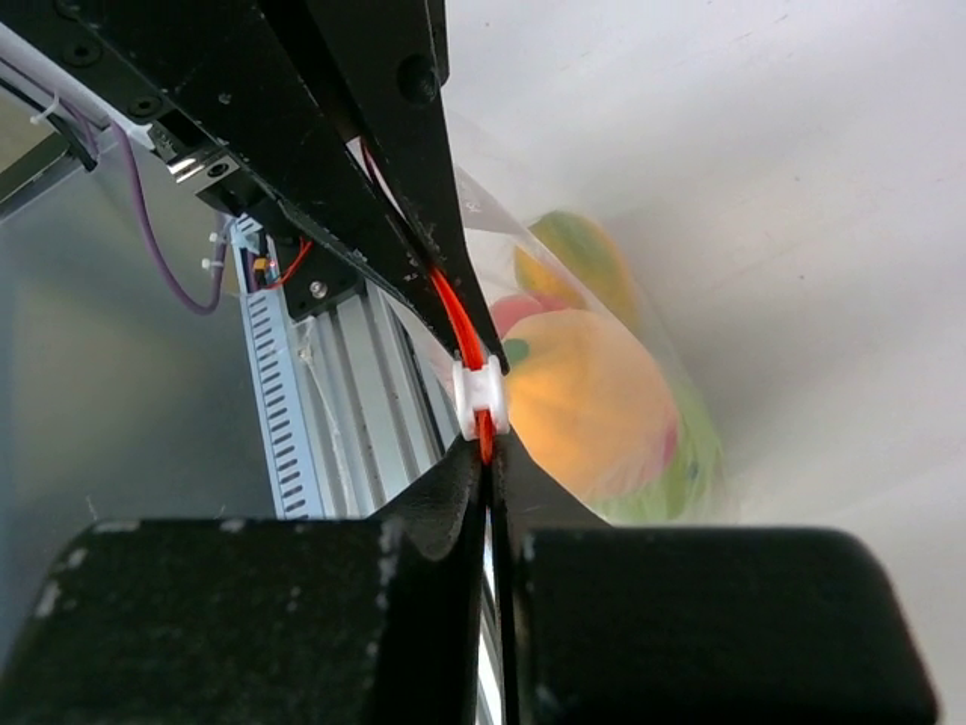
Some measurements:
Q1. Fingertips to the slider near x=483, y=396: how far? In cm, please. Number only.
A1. 1.7

